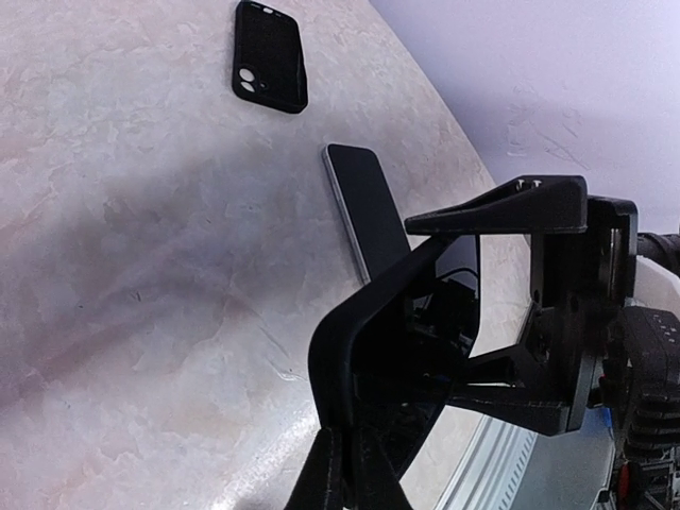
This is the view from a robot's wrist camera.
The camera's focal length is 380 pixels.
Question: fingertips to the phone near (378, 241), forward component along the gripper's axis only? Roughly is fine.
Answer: approximately 25 cm

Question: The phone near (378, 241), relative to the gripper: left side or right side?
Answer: right

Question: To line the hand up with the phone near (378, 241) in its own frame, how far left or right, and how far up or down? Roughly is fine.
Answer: right 3 cm, down 5 cm

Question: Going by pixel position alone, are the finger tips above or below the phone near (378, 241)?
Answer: below

